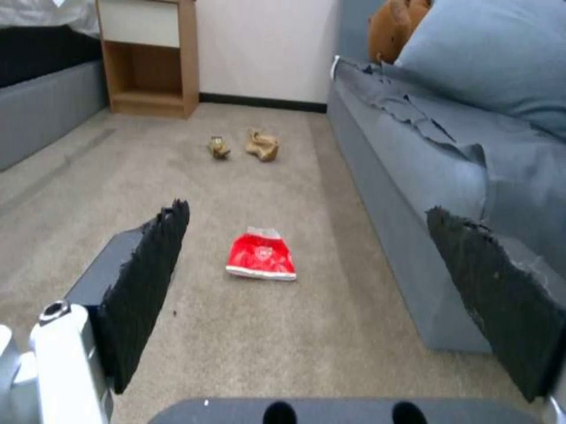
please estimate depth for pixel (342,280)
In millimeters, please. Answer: The camera is 733 mm from pixel (342,280).
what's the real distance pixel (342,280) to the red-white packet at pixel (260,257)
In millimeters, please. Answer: 214 mm
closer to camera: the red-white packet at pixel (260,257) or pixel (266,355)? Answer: Going with pixel (266,355).
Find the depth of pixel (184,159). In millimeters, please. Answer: Estimated at 1163 mm.
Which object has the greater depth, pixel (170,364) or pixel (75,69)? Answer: Pixel (75,69) is further away.
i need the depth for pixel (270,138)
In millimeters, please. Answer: The depth is 1241 mm.
